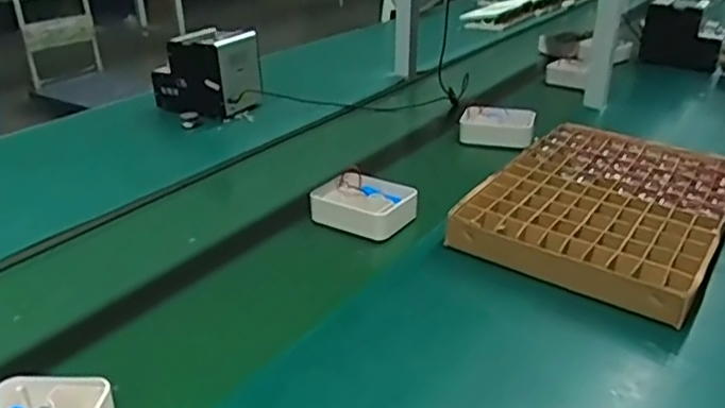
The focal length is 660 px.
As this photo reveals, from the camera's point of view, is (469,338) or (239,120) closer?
(469,338)

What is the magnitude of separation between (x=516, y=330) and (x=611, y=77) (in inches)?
42.72

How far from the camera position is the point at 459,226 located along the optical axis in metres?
0.80

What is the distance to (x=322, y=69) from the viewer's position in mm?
1701

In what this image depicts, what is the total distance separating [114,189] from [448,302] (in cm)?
59.0

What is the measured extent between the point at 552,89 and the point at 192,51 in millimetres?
811

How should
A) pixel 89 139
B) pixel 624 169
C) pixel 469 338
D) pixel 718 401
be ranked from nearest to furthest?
pixel 718 401
pixel 469 338
pixel 624 169
pixel 89 139

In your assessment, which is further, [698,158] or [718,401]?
[698,158]

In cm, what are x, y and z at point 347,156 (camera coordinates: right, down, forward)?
(-3.2, -9.9, 138.6)

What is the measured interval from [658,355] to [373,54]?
110.0cm

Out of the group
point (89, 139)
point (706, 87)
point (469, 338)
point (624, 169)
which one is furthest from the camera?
point (706, 87)

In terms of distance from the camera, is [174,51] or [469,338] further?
[174,51]

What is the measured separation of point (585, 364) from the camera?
2.143ft

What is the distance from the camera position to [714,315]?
0.73 metres

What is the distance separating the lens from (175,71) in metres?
1.25

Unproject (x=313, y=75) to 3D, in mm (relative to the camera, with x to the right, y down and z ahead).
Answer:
(-128, -331, 1714)

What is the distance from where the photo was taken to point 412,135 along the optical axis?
4.569ft

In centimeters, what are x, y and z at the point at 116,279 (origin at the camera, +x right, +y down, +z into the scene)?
(-29.9, 9.2, 80.5)

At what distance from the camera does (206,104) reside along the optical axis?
1.26 metres

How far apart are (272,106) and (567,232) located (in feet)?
2.22

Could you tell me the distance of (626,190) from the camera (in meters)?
0.90

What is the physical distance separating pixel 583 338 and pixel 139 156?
79.1 cm

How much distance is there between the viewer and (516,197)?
86.9cm
